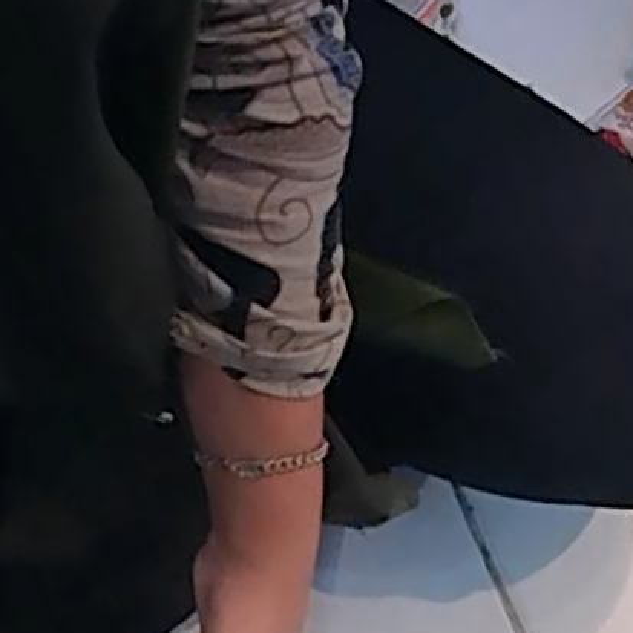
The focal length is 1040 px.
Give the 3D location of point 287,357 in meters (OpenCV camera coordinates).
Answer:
(-0.010, 0.015, 0.385)

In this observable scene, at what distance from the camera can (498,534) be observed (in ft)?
1.85

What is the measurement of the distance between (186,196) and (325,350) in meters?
0.08

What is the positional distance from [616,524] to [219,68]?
0.35 meters

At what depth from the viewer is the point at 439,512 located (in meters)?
0.57

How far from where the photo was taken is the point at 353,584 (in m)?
0.56

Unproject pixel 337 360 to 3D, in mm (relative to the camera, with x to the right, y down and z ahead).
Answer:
(9, 17, 402)

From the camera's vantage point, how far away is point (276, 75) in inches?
13.59

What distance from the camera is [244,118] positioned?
13.78 inches

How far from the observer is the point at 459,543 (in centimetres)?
56.6

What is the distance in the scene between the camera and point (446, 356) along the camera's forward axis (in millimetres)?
421

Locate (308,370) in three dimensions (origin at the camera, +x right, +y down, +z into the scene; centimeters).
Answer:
(-0.2, 2.0, 39.2)

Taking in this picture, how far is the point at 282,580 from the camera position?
0.41m

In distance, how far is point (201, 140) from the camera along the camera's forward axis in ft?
1.17
